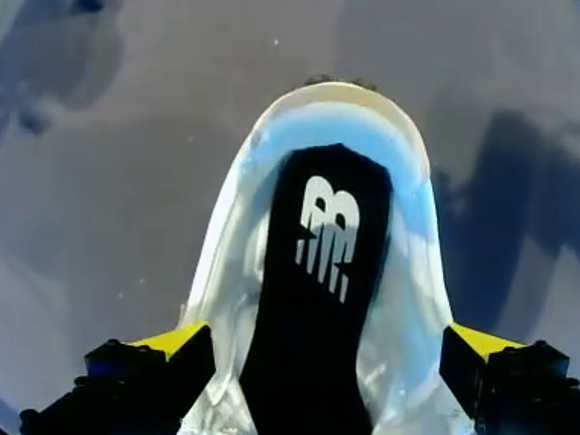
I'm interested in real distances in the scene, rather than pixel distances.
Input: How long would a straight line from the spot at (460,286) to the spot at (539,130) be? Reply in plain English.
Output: Around 5.5in.
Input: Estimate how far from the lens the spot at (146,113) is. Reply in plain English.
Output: About 7.8in.
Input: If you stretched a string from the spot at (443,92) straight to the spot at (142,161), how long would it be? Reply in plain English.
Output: Just about 8.3in.
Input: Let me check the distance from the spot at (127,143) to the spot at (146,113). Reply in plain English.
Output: Roughly 1.0in.
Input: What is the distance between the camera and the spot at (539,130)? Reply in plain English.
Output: Roughly 7.3in.
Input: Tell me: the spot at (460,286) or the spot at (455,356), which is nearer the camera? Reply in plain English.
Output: The spot at (455,356).
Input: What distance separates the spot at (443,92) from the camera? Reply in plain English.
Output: Roughly 7.4in from the viewpoint.
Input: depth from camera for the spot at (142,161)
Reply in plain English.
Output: 7.8in, roughly.
